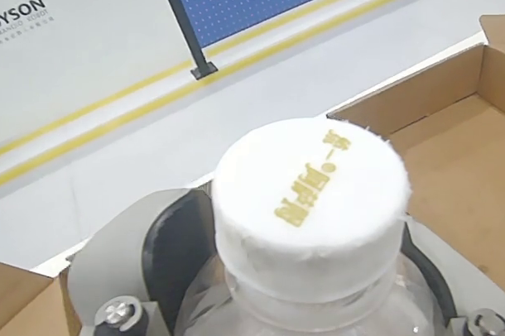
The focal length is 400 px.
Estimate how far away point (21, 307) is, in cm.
34.4
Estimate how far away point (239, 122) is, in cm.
196.0
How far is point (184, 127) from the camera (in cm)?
202.1
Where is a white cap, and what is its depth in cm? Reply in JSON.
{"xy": [311, 199], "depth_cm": 7.8}
